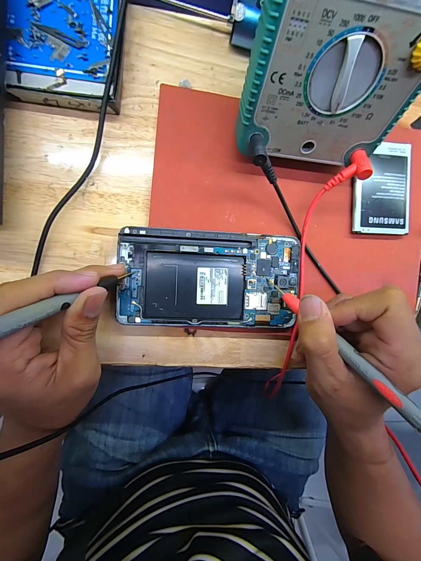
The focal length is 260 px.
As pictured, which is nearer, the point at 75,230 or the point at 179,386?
the point at 75,230

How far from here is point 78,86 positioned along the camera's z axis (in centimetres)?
20.3

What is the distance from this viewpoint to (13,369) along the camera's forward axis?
0.137 metres

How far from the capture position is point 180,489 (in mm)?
312

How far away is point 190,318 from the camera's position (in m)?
0.213

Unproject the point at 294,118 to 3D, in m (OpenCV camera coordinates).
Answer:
(0.057, -0.109, 0.175)

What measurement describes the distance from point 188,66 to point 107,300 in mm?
207

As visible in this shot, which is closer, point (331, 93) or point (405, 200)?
point (331, 93)

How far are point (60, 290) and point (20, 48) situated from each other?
0.196 meters

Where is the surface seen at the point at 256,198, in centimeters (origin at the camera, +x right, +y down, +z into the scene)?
(3.9, -6.9, 22.0)

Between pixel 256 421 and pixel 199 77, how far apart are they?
450 mm

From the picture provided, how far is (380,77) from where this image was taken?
0.503ft

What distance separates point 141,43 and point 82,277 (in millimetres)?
201

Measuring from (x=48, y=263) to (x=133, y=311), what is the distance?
7.9 centimetres

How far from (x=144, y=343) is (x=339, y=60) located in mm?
233

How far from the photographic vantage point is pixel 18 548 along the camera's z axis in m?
0.233

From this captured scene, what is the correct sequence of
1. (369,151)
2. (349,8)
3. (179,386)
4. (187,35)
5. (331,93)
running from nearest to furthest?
(349,8) < (331,93) < (369,151) < (187,35) < (179,386)

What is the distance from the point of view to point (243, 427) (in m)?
0.419

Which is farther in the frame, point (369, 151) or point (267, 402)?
point (267, 402)

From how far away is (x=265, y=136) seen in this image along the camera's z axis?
18.6 centimetres

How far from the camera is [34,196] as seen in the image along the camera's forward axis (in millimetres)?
206

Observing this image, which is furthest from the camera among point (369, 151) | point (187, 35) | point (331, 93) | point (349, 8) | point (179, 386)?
point (179, 386)

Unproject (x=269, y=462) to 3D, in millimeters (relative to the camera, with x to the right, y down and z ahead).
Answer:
(85, 263, 375)
